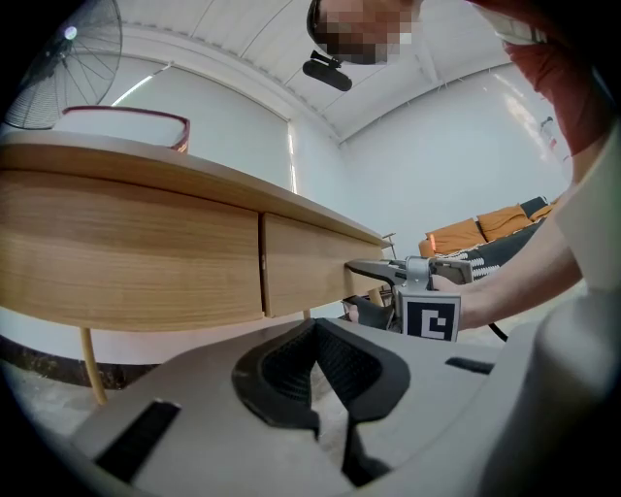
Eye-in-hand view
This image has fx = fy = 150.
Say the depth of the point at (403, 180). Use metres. 1.68m.
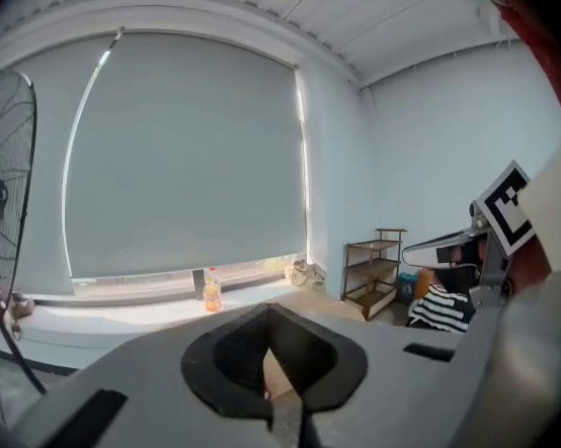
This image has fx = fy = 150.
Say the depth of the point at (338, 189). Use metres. 1.29m.
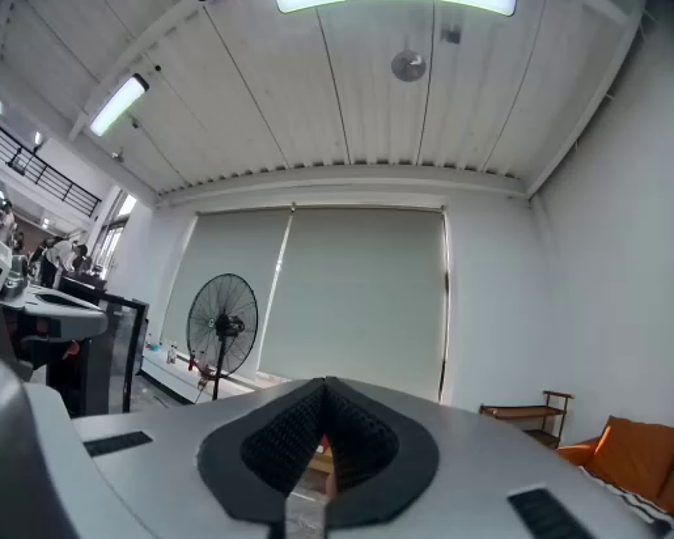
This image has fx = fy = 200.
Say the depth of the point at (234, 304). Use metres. 1.43m.
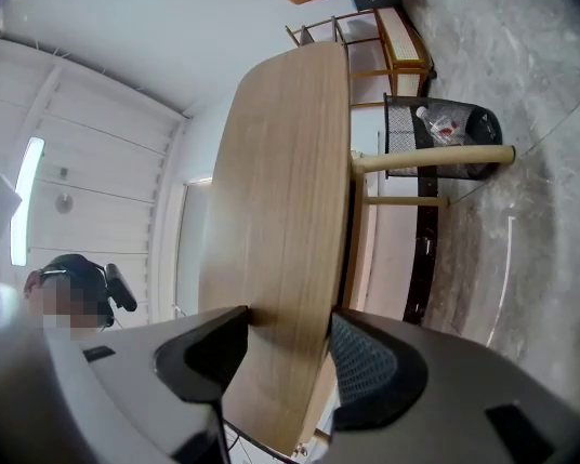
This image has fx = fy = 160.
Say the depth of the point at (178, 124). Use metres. 1.90m.
